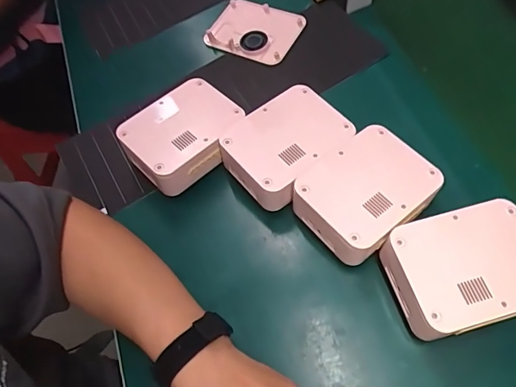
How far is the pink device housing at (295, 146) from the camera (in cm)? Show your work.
Opposite edges: (324, 99), (241, 185)
Actual span: about 13.2 cm
Span in the image = sqrt((324 - 241)^2 + (185 - 99)^2) = 120 px
Focal length: about 420 px
Depth = focal length * actual span / span in the image = 420 * 13.2 / 120 = 46.2 cm
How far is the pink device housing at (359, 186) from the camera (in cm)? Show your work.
Opposite edges: (314, 234), (414, 150)
Actual span: about 13.4 cm
Span in the image = sqrt((414 - 314)^2 + (234 - 150)^2) = 131 px
Depth = focal length * actual span / span in the image = 420 * 13.4 / 131 = 43.0 cm
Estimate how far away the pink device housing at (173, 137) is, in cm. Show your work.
Opposite edges: (138, 169), (230, 99)
Actual span: about 13.5 cm
Span in the image = sqrt((230 - 138)^2 + (169 - 99)^2) = 116 px
Depth = focal length * actual span / span in the image = 420 * 13.5 / 116 = 48.9 cm
